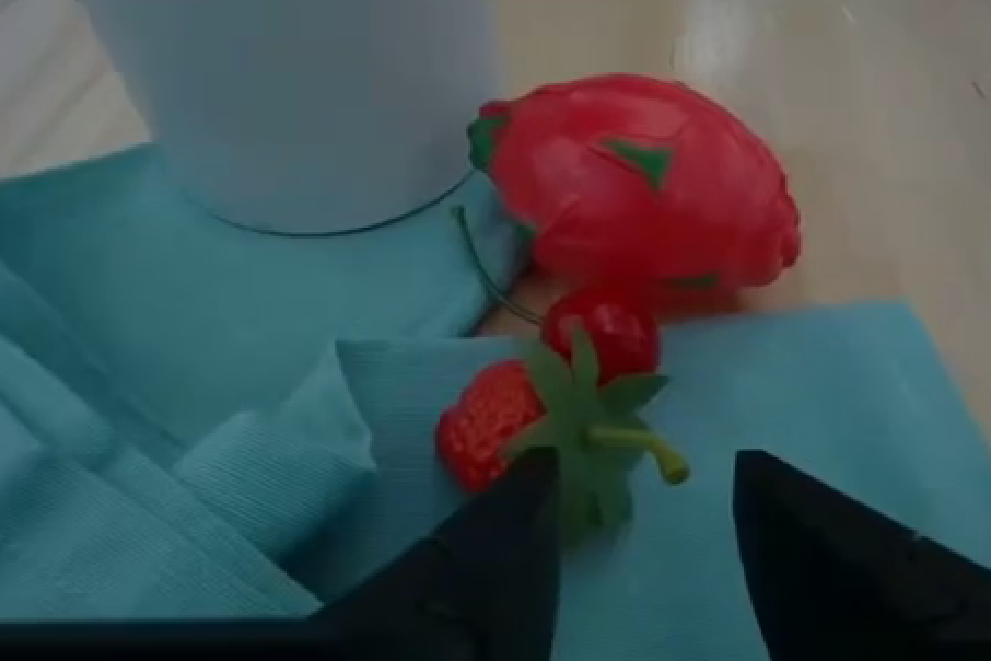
**Question:** Which of the image's two halves, right or left, should you print if you want the part of the white plant pot @ (x=285, y=88) out of the print?
**Answer:** right

**Question:** If a loop walks image rows from top to bottom, which of the larger red fruit @ (x=633, y=182) or the small strawberry @ (x=515, y=414) does it hit last?
**Answer:** the small strawberry

